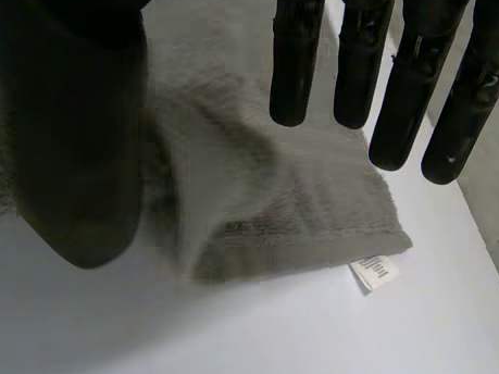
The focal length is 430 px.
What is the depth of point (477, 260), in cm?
53.9
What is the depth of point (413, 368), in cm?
29.5
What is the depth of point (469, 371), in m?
0.366
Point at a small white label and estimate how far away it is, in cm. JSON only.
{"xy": [374, 273], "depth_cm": 30.5}
